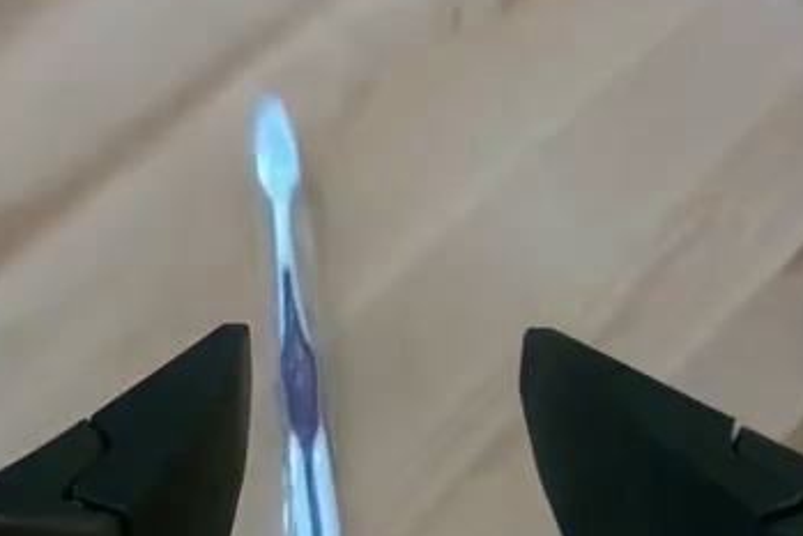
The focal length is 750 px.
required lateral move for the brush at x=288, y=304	left
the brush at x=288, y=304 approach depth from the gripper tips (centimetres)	13.3
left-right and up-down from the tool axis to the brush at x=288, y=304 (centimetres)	2.2 to the left and 5.0 down
